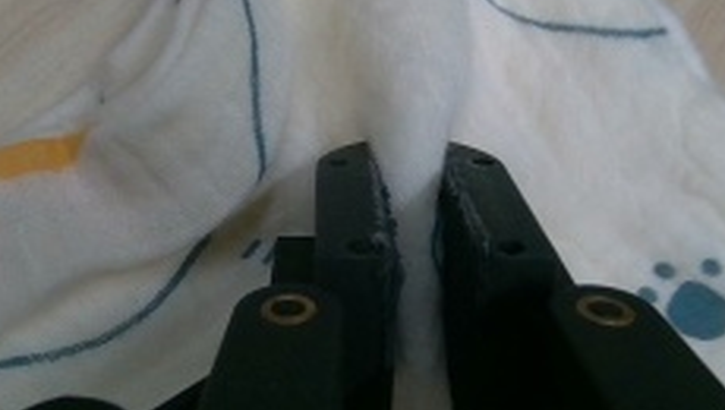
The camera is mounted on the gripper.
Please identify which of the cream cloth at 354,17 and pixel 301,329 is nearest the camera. pixel 301,329
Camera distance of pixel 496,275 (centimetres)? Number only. 7.3
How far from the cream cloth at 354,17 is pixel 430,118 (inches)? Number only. 0.7
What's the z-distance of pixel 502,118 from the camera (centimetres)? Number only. 10.0
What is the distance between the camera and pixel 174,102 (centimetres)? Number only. 8.8
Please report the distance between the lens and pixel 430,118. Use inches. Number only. 3.5
